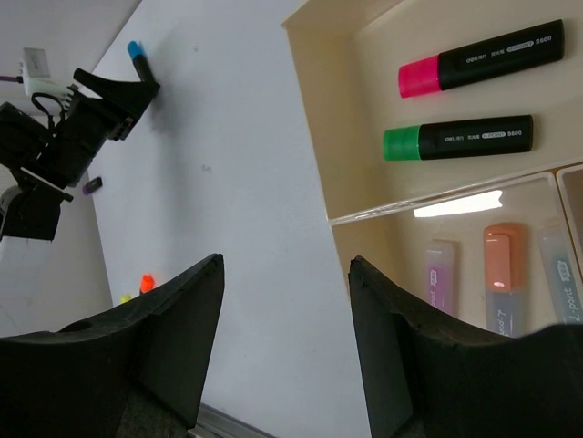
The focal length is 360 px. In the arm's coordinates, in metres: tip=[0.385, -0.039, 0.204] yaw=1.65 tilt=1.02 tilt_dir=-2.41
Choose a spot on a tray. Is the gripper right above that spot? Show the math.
Tray: pixel (317, 96)
Going straight down, the gripper lands at: (455, 220)
Offset right in the picture ≈ -0.096 m
Offset up in the picture ≈ 0.097 m
Picture right, in the arm's axes = (cos(yaw), sin(yaw)) = (cos(1.65), sin(1.65)) = (-0.079, 0.997)
Picture up, in the arm's axes = (-sin(yaw), cos(yaw)) = (-0.997, -0.079)
Move = offset right × picture right + offset up × picture up = -0.096 × (-0.079, 0.997) + 0.097 × (-0.997, -0.079) = (-0.089, -0.103) m
Target = tip + move = (0.385, -0.039) + (-0.089, -0.103) = (0.296, -0.142) m
Distance to move = √((-0.089)² + (-0.103)²) = 0.136 m
Lined up (within 0.02 m)? 0.136 ≥ 0.02, so no
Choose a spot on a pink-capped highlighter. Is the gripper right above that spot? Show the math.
Pink-capped highlighter: pixel (478, 64)
Going straight down, the gripper lands at: (455, 220)
Offset right in the picture ≈ 0.016 m
Offset up in the picture ≈ 0.108 m
Picture right, in the arm's axes = (cos(yaw), sin(yaw)) = (cos(1.65), sin(1.65)) = (-0.079, 0.997)
Picture up, in the arm's axes = (-sin(yaw), cos(yaw)) = (-0.997, -0.079)
Move = offset right × picture right + offset up × picture up = 0.016 × (-0.079, 0.997) + 0.108 × (-0.997, -0.079) = (-0.109, 0.007) m
Target = tip + move = (0.385, -0.039) + (-0.109, 0.007) = (0.276, -0.032) m
Distance to move = √((-0.109)² + 0.007²) = 0.109 m
Lined up (within 0.02 m)? 0.109 ≥ 0.02, so no
